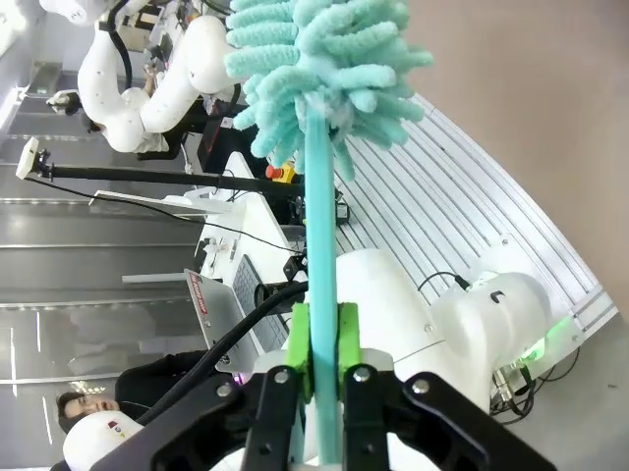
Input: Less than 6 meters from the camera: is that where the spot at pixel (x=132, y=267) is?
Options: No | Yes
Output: Yes
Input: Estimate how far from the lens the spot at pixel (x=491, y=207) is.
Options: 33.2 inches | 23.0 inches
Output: 23.0 inches
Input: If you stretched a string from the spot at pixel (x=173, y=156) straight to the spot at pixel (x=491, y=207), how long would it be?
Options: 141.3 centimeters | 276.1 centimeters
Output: 276.1 centimeters
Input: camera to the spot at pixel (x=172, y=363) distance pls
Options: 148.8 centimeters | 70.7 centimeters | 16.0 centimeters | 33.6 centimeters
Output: 148.8 centimeters
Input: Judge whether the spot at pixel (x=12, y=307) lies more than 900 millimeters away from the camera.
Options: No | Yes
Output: Yes
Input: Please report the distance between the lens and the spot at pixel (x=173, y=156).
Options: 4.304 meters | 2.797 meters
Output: 2.797 meters
